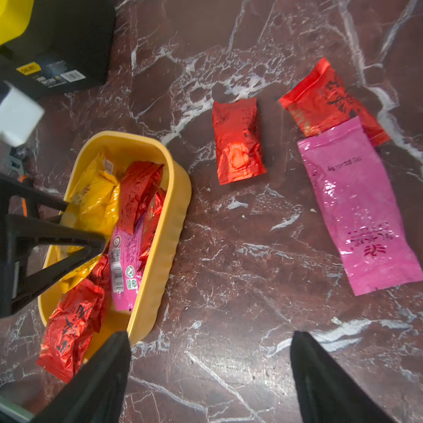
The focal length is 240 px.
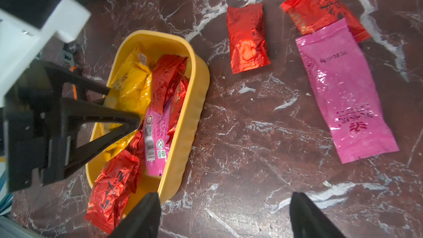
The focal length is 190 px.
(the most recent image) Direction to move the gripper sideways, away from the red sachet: left.
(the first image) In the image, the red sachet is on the right.
